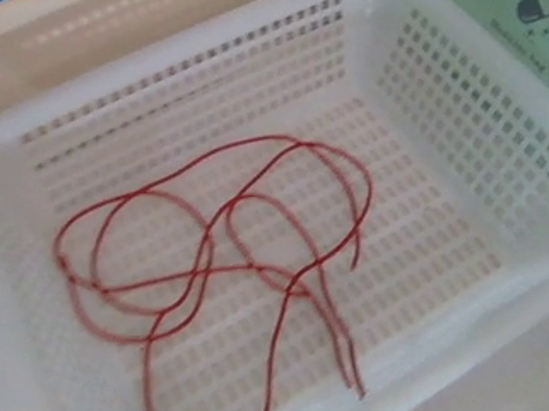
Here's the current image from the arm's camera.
Would the test x > width / 2 evaluate to true for the white basket @ (x=503, y=209)?
yes

Is more or less of the white basket @ (x=503, y=209) found on the photo's right half than on its left half?
more

